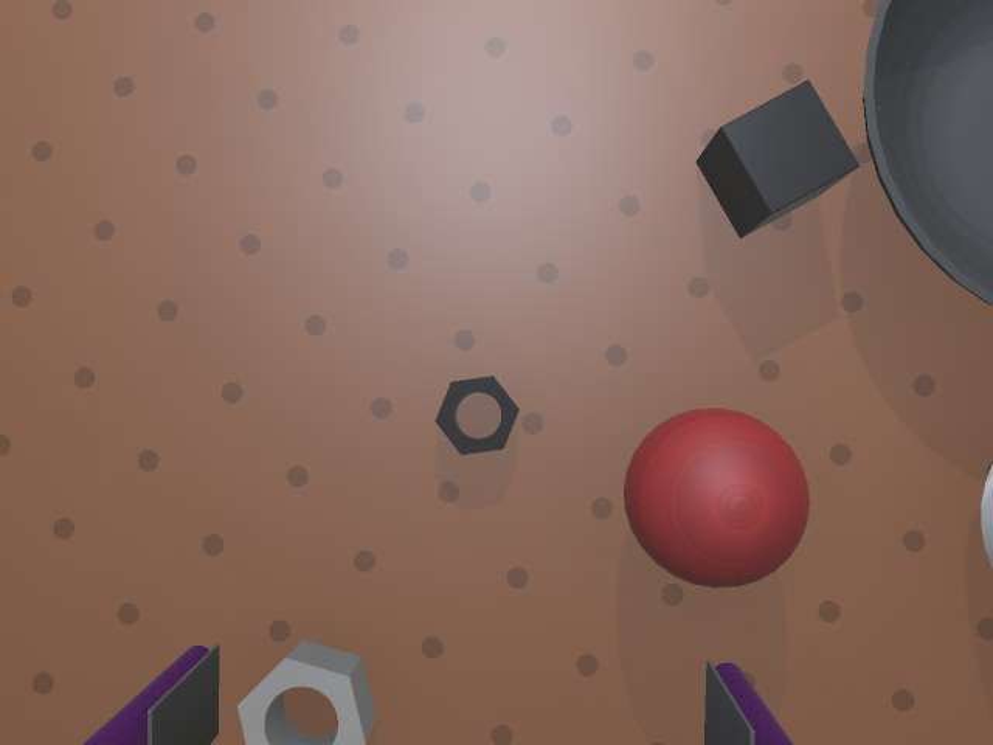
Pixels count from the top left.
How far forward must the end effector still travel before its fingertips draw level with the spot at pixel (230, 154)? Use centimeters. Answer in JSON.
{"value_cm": 13.0}
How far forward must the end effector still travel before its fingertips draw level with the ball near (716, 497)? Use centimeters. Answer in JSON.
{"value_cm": 6.4}
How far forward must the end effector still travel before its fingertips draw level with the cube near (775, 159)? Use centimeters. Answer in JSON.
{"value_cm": 9.7}
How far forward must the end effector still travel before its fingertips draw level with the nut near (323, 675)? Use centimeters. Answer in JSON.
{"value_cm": 9.4}
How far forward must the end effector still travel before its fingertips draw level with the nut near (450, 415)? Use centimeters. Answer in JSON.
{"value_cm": 10.8}
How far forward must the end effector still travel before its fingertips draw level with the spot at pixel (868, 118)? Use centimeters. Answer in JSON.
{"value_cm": 9.4}
